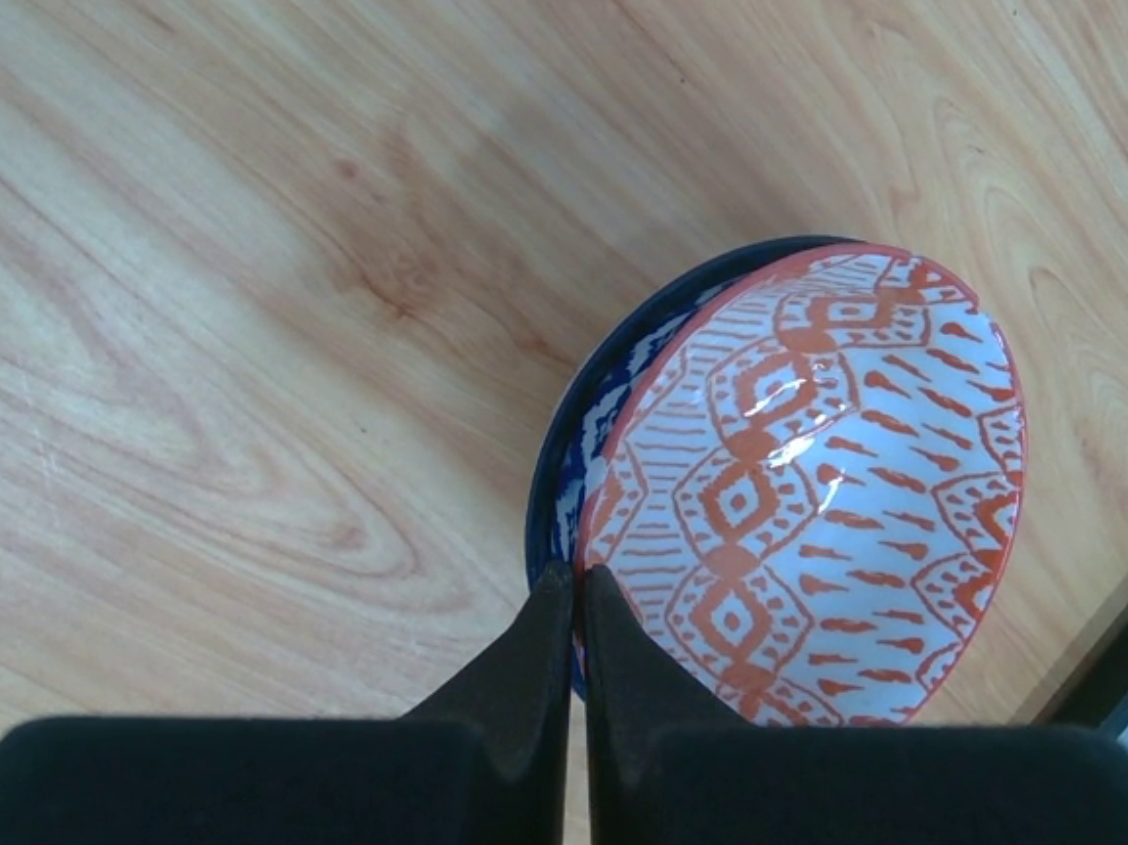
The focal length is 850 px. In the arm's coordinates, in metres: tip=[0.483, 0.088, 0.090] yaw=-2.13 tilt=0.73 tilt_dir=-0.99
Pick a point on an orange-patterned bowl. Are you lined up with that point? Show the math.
Orange-patterned bowl: pixel (804, 501)
Where the gripper would land, going straight down: (478, 484)
Gap right in the image ≈ 0.058 m
Gap up in the image ≈ 0.005 m (measured parallel to the ground, though from here the point appears below the landing spot)
Image right, in the arm's axes = (cos(yaw), sin(yaw)) = (cos(-2.13), sin(-2.13)) = (-0.531, -0.848)
Image up, in the arm's axes = (-sin(yaw), cos(yaw)) = (0.848, -0.531)
Move = gap right × image right + gap up × image up = 0.058 × (-0.531, -0.848) + 0.005 × (0.848, -0.531) = (-0.027, -0.052) m
New position = tip + move = (0.483, 0.088) + (-0.027, -0.052) = (0.456, 0.036) m
Distance to move = √((-0.027)² + (-0.052)²) = 0.059 m
Lined up (within 0.02 m)? 0.059 ≥ 0.02, so no
